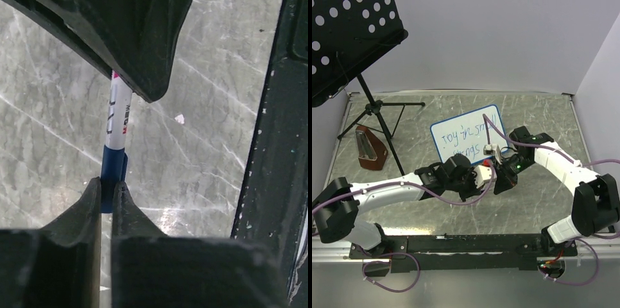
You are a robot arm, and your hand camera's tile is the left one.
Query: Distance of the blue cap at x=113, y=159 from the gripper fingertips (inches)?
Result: approx. 0.8in
